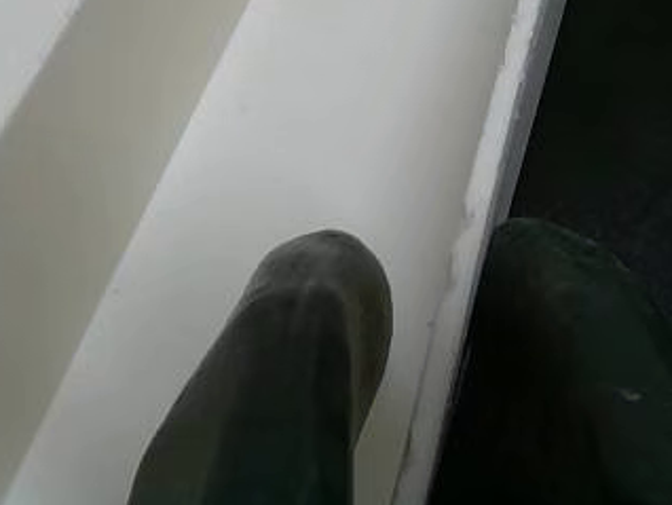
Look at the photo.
[request] Verify: the spot at pixel (x=197, y=457) has smaller depth from the camera than the spot at pixel (x=263, y=36).
[reply] yes
[request] Of the spot at pixel (x=208, y=60) and the spot at pixel (x=575, y=203), which one is farther from the camera?
[reply] the spot at pixel (x=208, y=60)
[request] How much depth separates the spot at pixel (x=427, y=400) from the spot at pixel (x=153, y=182) (centimetres)?
[reply] 8.2 cm
[request] What distance is there between the spot at pixel (x=208, y=60) and the spot at pixel (x=153, y=182) (centimetres)?
[reply] 2.6 cm
[request] Tell me how far into the scene the spot at pixel (x=250, y=53) sits, measured from the camera. Measure in centimetres.
[reply] 16.7 cm
[request] Estimate the true distance between the spot at pixel (x=575, y=203) and the spot at pixel (x=427, y=400). Measure in centimetres.
[reply] 6.0 cm
[request] Say how far the spot at pixel (x=263, y=36) is from the spot at pixel (x=250, y=53). Measure in centimetres.
[reply] 0.4 cm
